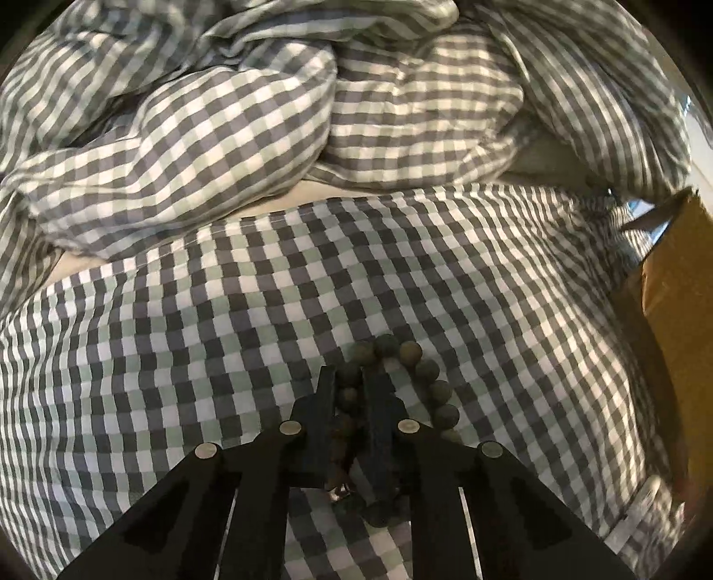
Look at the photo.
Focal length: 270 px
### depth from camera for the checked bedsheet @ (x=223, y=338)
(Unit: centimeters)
12.3 cm or so.

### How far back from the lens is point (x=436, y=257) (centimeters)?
It's about 16.6 cm away.

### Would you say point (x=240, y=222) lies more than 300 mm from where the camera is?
no

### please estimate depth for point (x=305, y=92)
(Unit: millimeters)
Approximately 130 mm.

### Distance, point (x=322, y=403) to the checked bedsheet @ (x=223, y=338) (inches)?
I get 2.4 in.

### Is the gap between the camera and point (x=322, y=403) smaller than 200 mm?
yes

